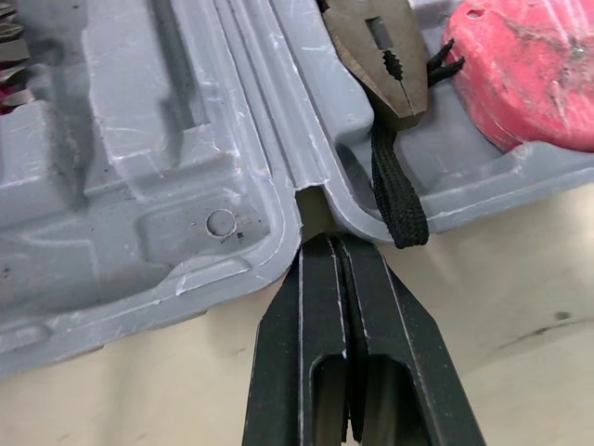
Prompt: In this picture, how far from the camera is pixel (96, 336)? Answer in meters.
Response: 0.074 m

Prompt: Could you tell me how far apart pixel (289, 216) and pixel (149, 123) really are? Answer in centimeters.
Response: 4.6 cm

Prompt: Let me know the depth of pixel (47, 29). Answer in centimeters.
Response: 11.4 cm

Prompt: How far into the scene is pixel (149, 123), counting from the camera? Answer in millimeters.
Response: 96 mm

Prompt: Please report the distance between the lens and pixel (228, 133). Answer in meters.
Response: 0.100 m

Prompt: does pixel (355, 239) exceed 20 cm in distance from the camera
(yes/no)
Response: no

